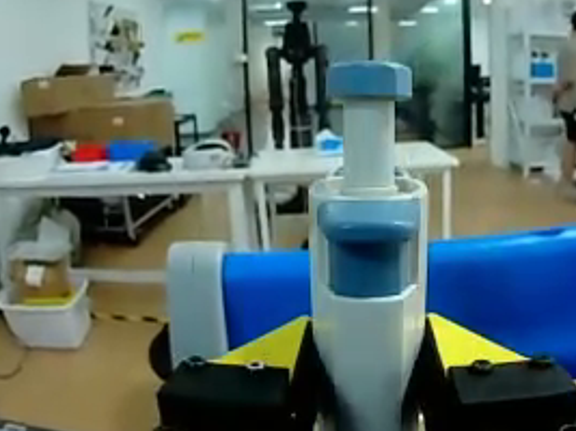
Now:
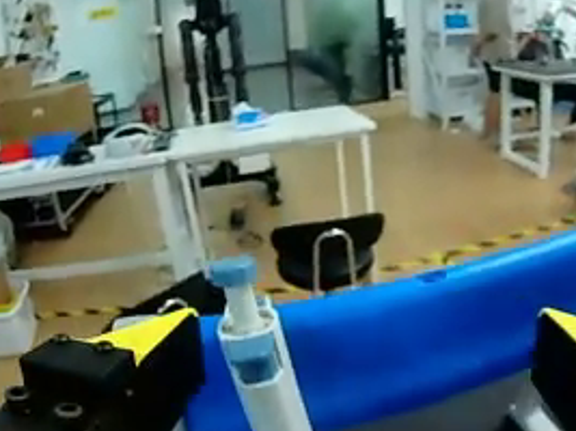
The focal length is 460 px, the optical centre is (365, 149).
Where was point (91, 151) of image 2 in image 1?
[169, 162]
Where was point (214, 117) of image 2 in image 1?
[295, 144]
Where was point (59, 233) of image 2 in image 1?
[126, 241]
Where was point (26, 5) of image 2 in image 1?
[114, 19]
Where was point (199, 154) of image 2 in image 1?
[278, 174]
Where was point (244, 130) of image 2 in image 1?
[326, 156]
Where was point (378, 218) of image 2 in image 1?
hidden
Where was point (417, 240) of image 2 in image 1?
hidden
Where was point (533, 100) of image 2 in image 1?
out of view
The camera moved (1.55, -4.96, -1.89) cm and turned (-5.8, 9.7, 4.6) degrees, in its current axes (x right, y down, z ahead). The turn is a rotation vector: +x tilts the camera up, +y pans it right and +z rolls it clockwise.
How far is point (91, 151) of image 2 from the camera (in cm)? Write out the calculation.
Match in image 1: (169, 162)
Lens distortion: too large to triangulate
Depth by eye ≈ 161.3 cm
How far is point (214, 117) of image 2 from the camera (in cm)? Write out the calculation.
Match in image 1: (295, 144)
Lens distortion: too large to triangulate
Depth by eye ≈ 297.4 cm
